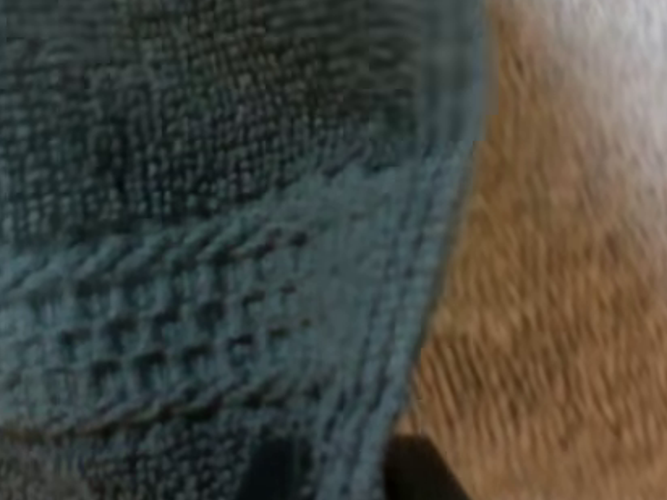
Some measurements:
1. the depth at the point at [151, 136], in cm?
14.3 centimeters
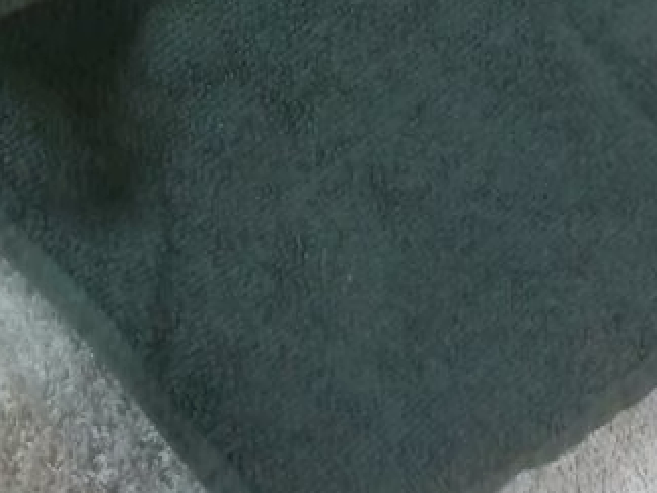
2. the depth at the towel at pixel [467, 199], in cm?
30.6 centimeters
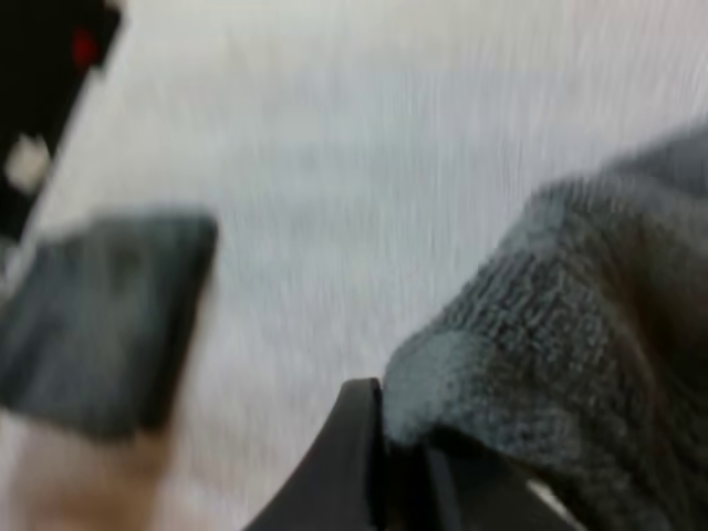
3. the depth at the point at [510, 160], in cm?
36.7 centimeters
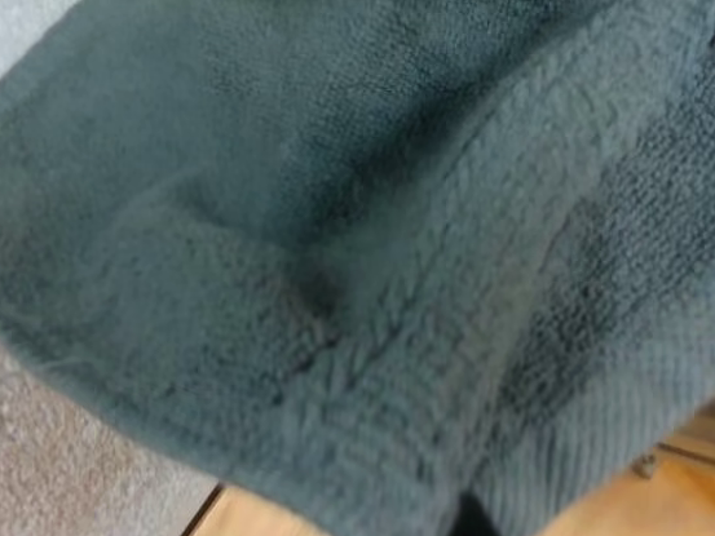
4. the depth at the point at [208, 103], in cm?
22.5 centimeters
